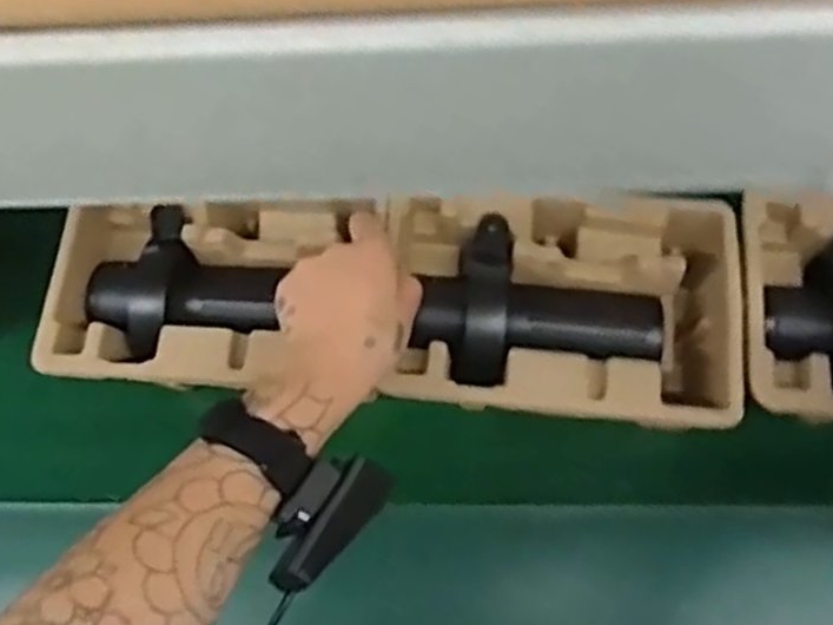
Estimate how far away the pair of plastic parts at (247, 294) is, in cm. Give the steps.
Edges: (85, 291), (661, 305)
Physical size ~ 38.9 cm
Size in pixels = sqrt((661 - 85)**2 + (305 - 291)**2) = 576 px
Focal length ~ 910 px
Distance from the camera = focal length * physical size / size in pixels = 910 * 38.9 / 576 = 61.5 cm
